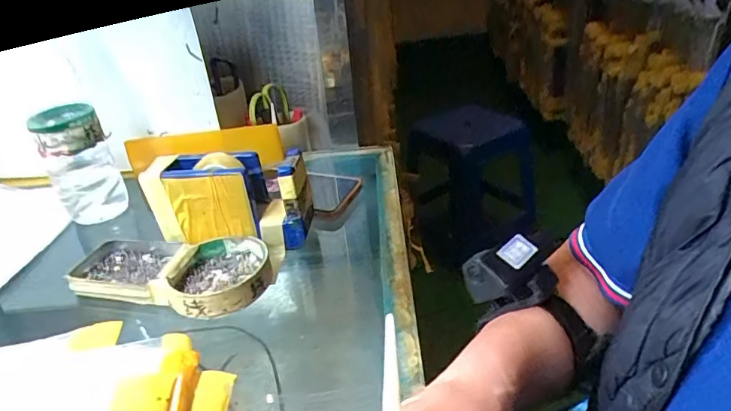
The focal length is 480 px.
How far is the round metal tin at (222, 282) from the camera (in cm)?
39.7
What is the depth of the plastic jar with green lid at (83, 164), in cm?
51.3
